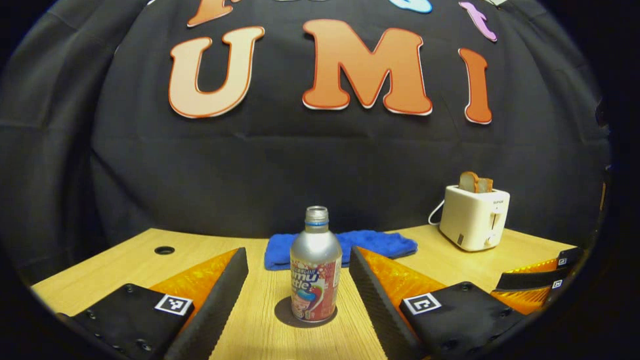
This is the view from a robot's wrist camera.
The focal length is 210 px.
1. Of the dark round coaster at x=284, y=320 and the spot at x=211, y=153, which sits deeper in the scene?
The spot at x=211, y=153.
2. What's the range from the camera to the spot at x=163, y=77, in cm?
42 cm.
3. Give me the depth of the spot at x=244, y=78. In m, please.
0.43 m.
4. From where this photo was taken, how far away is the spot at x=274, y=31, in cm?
42 cm.
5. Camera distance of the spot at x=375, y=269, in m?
0.12 m.
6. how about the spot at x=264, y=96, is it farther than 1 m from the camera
No.
